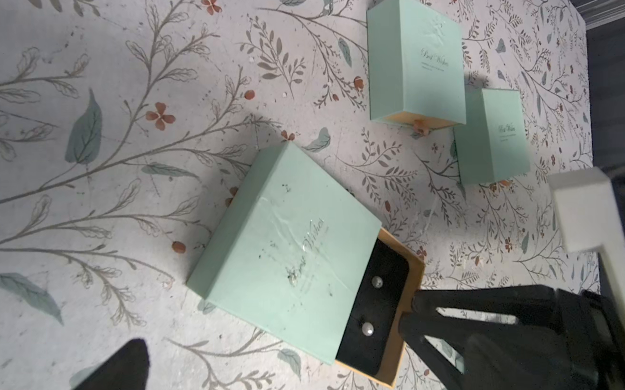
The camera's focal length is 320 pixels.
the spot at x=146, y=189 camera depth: 0.17 metres
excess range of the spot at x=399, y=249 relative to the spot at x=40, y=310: 0.10 metres
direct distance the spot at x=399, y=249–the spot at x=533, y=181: 0.35 metres
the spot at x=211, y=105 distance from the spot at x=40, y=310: 0.12 metres
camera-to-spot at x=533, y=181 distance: 0.47 metres
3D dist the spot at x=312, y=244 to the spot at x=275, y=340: 0.07 metres
